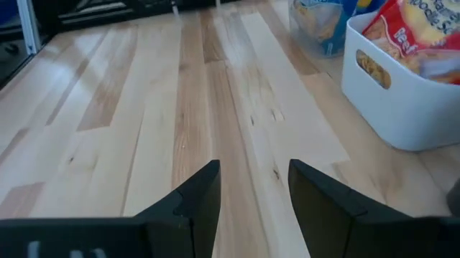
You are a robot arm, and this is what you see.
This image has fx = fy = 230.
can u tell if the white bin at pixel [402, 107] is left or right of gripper Right.
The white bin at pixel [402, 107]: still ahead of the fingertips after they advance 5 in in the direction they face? No.
